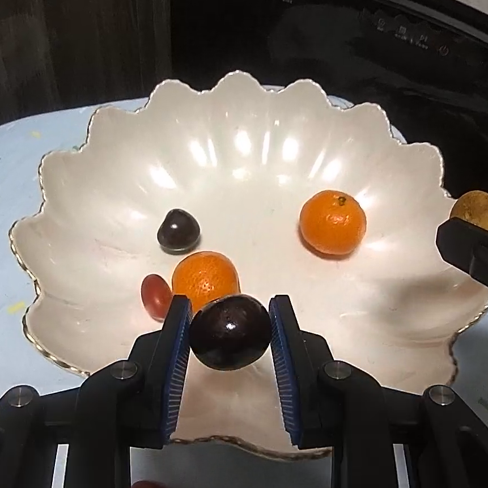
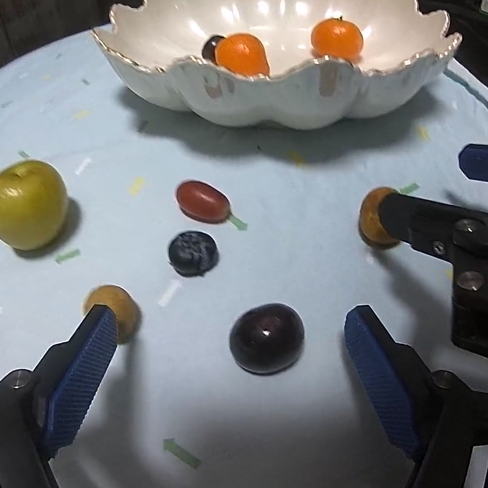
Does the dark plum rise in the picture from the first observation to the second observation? no
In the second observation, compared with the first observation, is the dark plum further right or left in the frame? right
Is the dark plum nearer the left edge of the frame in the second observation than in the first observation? no
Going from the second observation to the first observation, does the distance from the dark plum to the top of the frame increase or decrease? decrease
